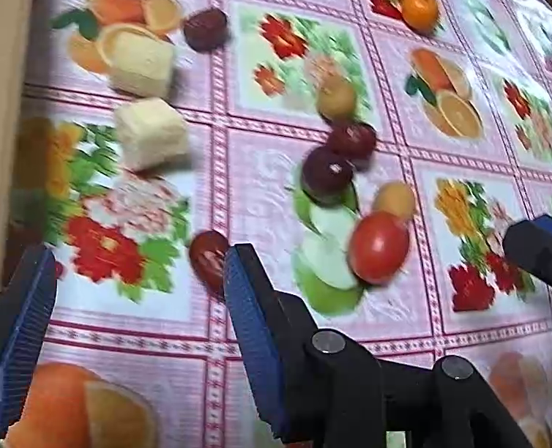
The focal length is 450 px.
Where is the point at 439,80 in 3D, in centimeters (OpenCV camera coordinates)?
(13.9, -10.7, 34.0)

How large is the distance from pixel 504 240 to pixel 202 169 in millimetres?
150

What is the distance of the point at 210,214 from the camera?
217 millimetres

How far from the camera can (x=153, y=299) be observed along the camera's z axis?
0.619 ft

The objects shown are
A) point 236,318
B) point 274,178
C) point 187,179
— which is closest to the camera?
point 236,318

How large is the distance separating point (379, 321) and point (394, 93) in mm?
166

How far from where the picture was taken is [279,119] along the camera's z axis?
0.259m

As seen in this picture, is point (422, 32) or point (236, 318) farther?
point (422, 32)

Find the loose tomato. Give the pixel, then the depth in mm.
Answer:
(379, 247), 216 mm

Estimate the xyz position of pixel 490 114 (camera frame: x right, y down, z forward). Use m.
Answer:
(0.189, -0.080, 0.350)

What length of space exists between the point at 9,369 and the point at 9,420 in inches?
0.40

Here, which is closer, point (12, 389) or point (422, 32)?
point (12, 389)

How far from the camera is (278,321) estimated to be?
94 mm

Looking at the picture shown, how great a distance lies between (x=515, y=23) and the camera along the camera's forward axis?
453 millimetres

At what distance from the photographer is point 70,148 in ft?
0.660

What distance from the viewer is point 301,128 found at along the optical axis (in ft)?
0.860

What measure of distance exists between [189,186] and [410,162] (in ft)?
0.489

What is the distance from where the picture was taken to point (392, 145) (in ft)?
0.939
